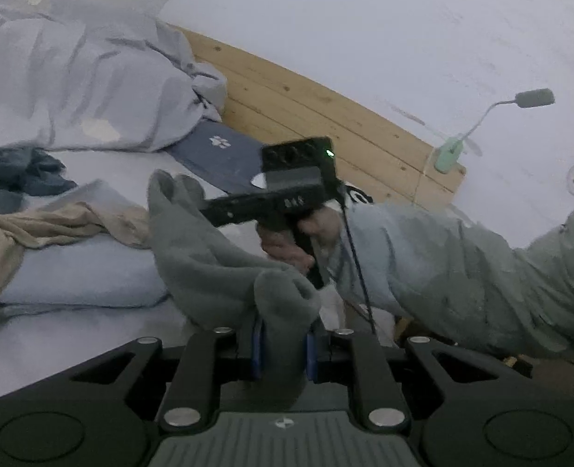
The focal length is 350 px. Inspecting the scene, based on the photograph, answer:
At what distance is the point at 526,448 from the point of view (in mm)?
41

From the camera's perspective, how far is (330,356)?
0.098 m

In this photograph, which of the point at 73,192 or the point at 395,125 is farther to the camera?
the point at 395,125

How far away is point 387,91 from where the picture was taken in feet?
3.509

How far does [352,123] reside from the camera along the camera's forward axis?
1.095m

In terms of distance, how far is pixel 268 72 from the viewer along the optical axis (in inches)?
45.39

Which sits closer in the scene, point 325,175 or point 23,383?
point 23,383

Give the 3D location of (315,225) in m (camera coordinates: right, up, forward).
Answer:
(0.030, 0.008, 0.365)

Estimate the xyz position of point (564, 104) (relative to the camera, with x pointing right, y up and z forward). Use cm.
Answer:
(96.6, 44.2, 85.3)

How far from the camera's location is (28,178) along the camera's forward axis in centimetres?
33.9

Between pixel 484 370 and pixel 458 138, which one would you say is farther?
pixel 458 138

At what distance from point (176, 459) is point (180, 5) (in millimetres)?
1695

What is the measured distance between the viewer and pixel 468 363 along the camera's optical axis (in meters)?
0.074

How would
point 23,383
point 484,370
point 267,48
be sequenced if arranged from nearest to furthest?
point 484,370 < point 23,383 < point 267,48

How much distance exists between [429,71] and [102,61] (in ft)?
3.307

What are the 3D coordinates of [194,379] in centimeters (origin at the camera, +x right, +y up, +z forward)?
(-2.1, -3.4, 7.4)

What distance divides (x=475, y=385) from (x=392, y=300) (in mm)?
335

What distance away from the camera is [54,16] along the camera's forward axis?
0.698m

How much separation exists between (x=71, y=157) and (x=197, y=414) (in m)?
0.606

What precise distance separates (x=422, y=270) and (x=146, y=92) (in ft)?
2.676

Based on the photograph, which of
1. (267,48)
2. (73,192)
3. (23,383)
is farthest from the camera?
(267,48)

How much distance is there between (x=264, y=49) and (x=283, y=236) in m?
1.077

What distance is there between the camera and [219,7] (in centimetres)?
121.9
